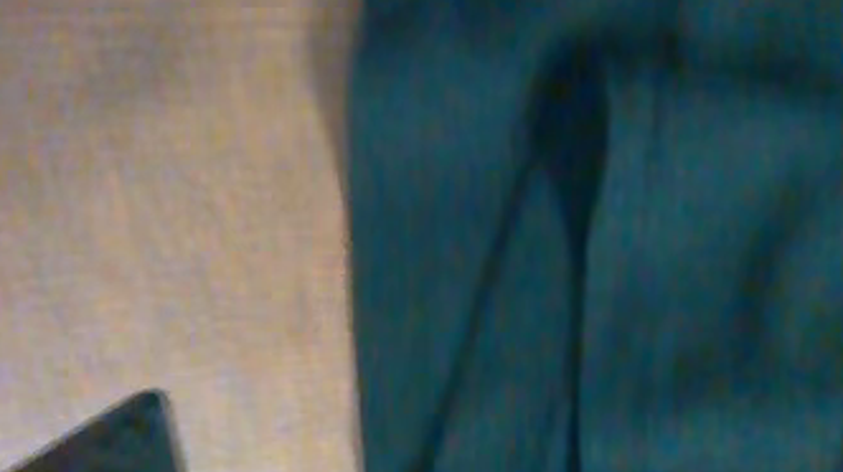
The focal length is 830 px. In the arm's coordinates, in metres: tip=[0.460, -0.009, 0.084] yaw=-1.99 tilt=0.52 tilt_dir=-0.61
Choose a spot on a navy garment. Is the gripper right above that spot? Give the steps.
Navy garment: at (839, 72)
Where the gripper would land: (468, 310)
Gap right in the picture ~ 0.090 m
Gap up in the picture ~ 0.056 m
Picture right, in the arm's axes = (cos(yaw), sin(yaw)) = (cos(-1.99), sin(-1.99)) = (-0.407, -0.913)
Picture up, in the arm's axes = (-sin(yaw), cos(yaw)) = (0.913, -0.407)
Move = gap right * picture right + gap up * picture up = 0.090 * (-0.407, -0.913) + 0.056 * (0.913, -0.407) = (0.014, -0.105) m
Target = tip + move = (0.460, -0.009) + (0.014, -0.105) = (0.474, -0.114) m
Distance to move = sqrt(0.014**2 + (-0.105)**2) = 0.106 m
Lined up (within 0.02 m)? 0.106 >= 0.02, so no
